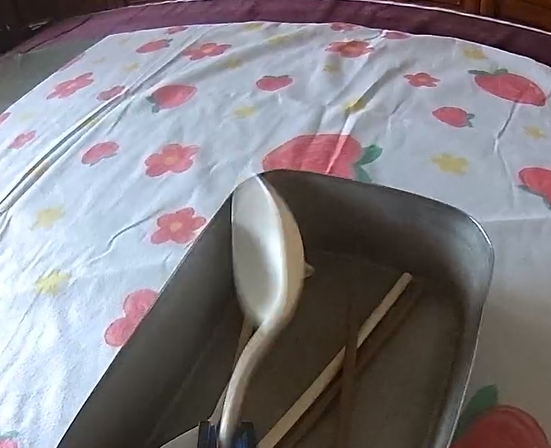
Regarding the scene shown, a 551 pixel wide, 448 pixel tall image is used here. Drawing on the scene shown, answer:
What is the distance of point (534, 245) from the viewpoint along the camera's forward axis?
0.240 meters

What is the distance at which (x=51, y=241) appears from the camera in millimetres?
291

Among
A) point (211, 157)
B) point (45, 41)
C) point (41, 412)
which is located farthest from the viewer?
point (45, 41)

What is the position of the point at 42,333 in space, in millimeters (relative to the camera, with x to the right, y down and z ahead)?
(-138, 60, 230)

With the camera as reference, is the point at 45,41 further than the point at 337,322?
Yes

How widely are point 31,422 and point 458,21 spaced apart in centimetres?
103.1

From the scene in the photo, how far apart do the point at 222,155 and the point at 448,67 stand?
26.7 cm

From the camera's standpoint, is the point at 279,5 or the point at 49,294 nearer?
the point at 49,294

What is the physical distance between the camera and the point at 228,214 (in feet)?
0.683

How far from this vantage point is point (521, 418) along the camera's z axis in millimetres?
166

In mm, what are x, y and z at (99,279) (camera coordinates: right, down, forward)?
(-108, 32, 255)

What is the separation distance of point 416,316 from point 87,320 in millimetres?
182

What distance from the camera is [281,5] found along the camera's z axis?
39.31 inches

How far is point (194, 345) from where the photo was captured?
197mm

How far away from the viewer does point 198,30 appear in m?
0.585

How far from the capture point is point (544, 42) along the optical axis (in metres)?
0.783

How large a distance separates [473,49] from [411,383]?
1.417ft

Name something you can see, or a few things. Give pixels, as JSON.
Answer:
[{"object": "tray", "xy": [470, 304]}]
